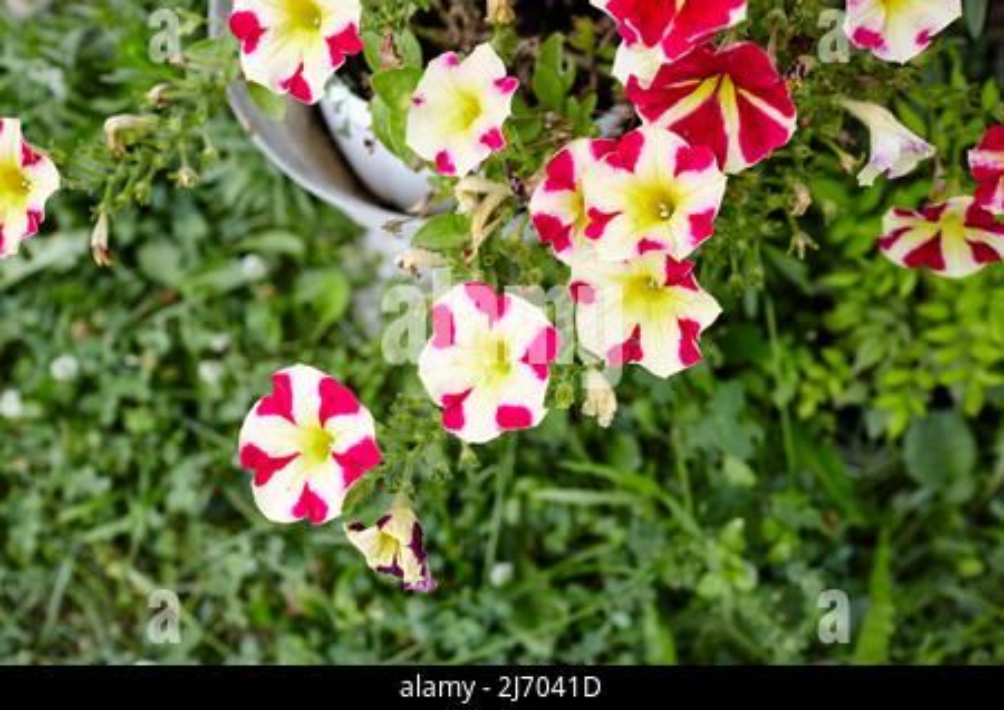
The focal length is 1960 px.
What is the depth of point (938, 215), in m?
0.782
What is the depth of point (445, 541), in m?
1.003
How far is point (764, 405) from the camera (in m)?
1.002
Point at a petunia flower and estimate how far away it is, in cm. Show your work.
Pixel: (721, 103)
Endpoints: (630, 81), (795, 119)
Size in pixels = sqrt((795 - 630)^2 + (119 - 81)^2) = 169 px
Actual size ≈ 6.1 cm
Depth = focal length * actual size / size in pixels = 1960 * 6.1 / 169 = 70.7 cm
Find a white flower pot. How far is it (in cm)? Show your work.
Pixel: (371, 150)
Endpoints: (326, 94), (413, 206)
Size in pixels = sqrt((413 - 326)^2 + (206 - 94)^2) = 142 px
Actual size ≈ 6.4 cm
Depth = focal length * actual size / size in pixels = 1960 * 6.4 / 142 = 88.3 cm
